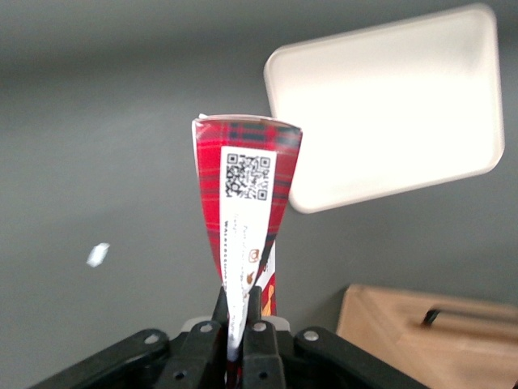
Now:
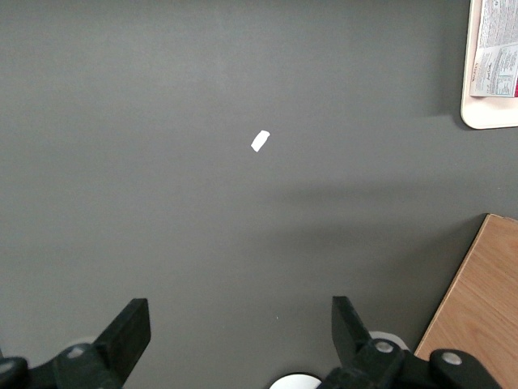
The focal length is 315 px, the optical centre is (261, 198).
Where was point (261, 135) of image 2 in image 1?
[95, 250]
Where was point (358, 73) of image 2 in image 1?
[179, 176]
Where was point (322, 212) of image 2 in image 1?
[179, 315]
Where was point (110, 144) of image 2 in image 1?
out of view
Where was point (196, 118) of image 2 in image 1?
[22, 244]
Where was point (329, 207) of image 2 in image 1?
[185, 309]
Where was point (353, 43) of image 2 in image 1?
[166, 149]
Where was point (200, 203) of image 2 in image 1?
[47, 328]
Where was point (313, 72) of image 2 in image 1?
[134, 182]
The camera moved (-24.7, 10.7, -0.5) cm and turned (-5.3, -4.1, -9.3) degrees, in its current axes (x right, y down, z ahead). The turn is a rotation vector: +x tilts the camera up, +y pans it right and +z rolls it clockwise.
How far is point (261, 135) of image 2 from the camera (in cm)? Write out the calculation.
Same point in image 1: (95, 250)
Lens distortion: small
With the camera's turn undone = (95, 250) rotated by (5.3, 4.1, 9.3) degrees = (120, 195)
Disparity in x = 120 − 261 = -141 px
Pixels from centre = 120 − 261 = -141 px
Depth = (focal length × move right − pixels from centre × move ahead) ÷ disparity = (315 × (-24.7) − (-141) × (-0.5)) ÷ (-141) = (-7780.5 − 70.5) ÷ (-141) = -7851 ÷ (-141) = 55.7 cm
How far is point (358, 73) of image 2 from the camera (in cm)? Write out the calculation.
Same point in image 1: (179, 176)
Lens distortion: small
With the camera's turn undone = (179, 176) rotated by (5.3, 4.1, 9.3) degrees = (209, 136)
Disparity in x = 209 − 358 = -149 px
Pixels from centre = 209 − 261 = -52 px
Depth = (focal length × move right − pixels from centre × move ahead) ÷ disparity = (315 × (-24.7) − (-52) × (-0.5)) ÷ (-149) = (-7780.5 − 26) ÷ (-149) = -7806.5 ÷ (-149) = 52.4 cm
